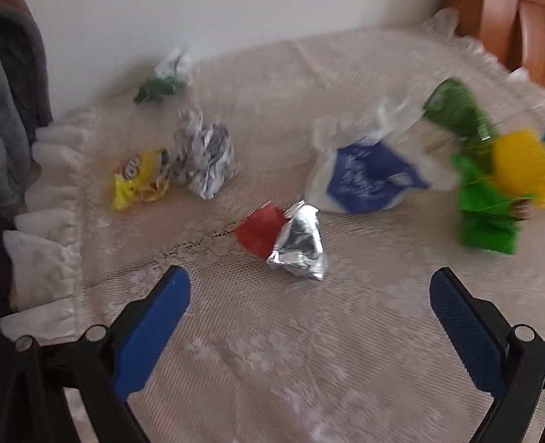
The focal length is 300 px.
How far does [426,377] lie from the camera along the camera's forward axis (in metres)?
0.160

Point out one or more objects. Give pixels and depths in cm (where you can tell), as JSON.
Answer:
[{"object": "green wrapper", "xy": [489, 211], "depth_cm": 18.2}, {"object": "yellow foam net", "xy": [527, 167]}, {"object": "lace-covered table", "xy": [315, 360]}, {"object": "yellow snack bag", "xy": [141, 177], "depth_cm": 23.8}]

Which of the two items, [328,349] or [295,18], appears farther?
[295,18]

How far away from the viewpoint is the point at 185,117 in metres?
0.220

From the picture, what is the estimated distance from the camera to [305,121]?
28.9 cm

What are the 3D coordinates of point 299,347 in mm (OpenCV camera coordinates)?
(15, 83, 183)

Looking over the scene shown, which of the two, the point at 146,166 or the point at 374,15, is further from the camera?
the point at 374,15

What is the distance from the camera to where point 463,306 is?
79mm

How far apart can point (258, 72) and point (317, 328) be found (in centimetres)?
31.5

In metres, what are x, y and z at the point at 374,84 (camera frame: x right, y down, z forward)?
(0.122, -0.167, 0.319)

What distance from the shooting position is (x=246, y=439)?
0.503 ft

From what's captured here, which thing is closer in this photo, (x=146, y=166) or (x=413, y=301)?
(x=413, y=301)

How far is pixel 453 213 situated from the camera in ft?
0.722

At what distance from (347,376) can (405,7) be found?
574 mm

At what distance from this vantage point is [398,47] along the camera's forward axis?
0.376 metres

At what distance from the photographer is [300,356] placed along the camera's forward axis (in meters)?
0.180

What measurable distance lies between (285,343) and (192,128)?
0.169m

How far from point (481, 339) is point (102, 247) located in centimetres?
26.6
